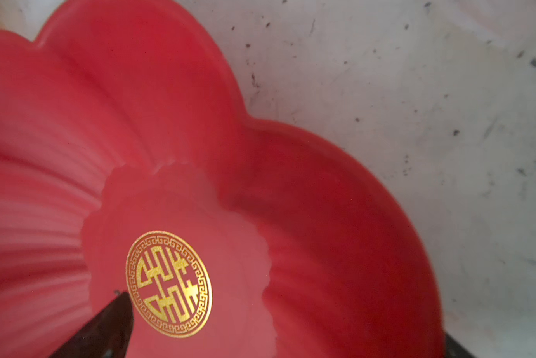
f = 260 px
1. Swinging the camera to the left, is the gold emblem lost from view earlier or later than the middle of the current shot?
later
2. With pixel x growing to the right, is the gripper's x-coordinate smaller or larger than the gold emblem's in the camera image?
larger
3. With columns numbered from the left edge, is the column shift that would bring the red flower-shaped plate seen at x=107, y=179 to the centre positive or negative?
positive
